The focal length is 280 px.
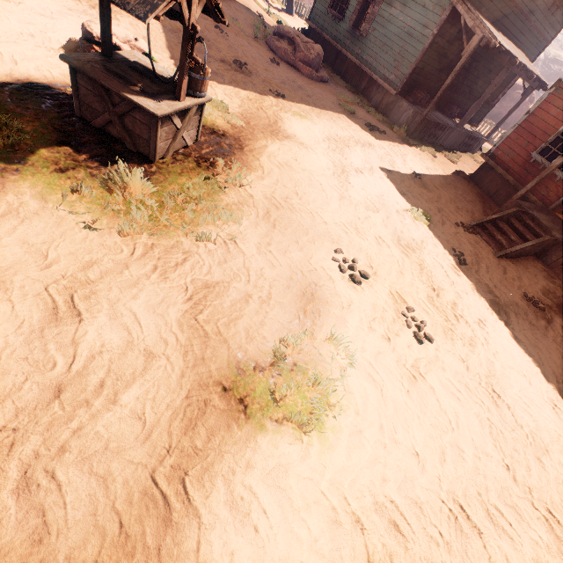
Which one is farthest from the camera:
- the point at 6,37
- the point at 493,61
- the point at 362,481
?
the point at 493,61

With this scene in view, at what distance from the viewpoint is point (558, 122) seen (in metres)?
9.16

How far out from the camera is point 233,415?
101 inches

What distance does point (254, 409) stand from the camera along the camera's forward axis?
267 centimetres

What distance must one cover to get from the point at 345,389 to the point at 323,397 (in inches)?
12.8

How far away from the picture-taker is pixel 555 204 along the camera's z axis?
9133mm

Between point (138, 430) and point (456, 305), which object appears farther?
point (456, 305)

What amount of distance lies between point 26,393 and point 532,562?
4.97 metres

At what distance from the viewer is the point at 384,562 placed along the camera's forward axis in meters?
2.35

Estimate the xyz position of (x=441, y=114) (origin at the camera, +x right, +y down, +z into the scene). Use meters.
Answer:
(7.52, -7.85, 13.26)

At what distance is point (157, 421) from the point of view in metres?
2.33

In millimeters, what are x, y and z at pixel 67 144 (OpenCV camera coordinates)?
(-3033, -1937, 3986)

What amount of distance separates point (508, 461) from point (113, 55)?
7935 mm

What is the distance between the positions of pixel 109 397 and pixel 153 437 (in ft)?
1.66

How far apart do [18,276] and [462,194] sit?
1181 cm

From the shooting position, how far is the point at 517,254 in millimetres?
7785

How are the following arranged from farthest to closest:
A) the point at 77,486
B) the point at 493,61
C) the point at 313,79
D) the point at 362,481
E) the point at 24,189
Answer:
the point at 493,61
the point at 313,79
the point at 24,189
the point at 362,481
the point at 77,486

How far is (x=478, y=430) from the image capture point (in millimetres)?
3625

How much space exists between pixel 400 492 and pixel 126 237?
13.4 feet

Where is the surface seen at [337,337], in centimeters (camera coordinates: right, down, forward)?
(69, 69, 346)

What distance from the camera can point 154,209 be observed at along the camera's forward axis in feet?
12.6

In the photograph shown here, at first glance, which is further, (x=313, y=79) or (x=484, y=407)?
(x=313, y=79)

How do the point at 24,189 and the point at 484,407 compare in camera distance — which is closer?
the point at 24,189
